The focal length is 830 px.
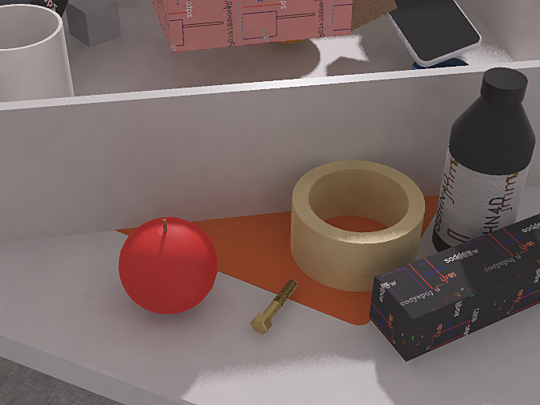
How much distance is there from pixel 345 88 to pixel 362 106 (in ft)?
0.075

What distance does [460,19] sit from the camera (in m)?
0.849

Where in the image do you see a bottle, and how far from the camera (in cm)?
[485, 162], 57.5 cm

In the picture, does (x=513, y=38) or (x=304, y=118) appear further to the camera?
(x=513, y=38)

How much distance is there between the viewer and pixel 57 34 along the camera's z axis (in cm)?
70.5

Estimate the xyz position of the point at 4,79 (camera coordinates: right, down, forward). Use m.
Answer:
(-0.221, -0.103, 0.696)

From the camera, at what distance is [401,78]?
62.3 centimetres

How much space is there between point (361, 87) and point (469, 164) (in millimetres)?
102

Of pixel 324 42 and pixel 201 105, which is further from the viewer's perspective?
pixel 324 42

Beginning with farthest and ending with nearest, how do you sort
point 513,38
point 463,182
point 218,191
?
point 513,38 > point 218,191 > point 463,182

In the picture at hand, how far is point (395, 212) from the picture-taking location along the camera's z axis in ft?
2.147

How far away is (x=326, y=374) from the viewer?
55.5 cm

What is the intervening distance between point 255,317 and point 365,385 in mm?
88

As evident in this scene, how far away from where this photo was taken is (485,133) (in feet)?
1.870

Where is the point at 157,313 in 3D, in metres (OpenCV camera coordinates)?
(-0.081, 0.080, 0.596)

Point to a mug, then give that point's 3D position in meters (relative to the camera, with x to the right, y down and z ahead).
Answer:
(13,66), at (-0.212, -0.112, 0.689)

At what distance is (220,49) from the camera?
0.892m

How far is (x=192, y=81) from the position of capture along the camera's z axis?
2.755ft

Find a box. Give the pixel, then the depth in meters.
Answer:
(492, 276), 0.567 meters

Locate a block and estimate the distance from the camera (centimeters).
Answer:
[93, 21], 87.8 centimeters

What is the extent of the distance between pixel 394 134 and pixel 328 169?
0.061 meters
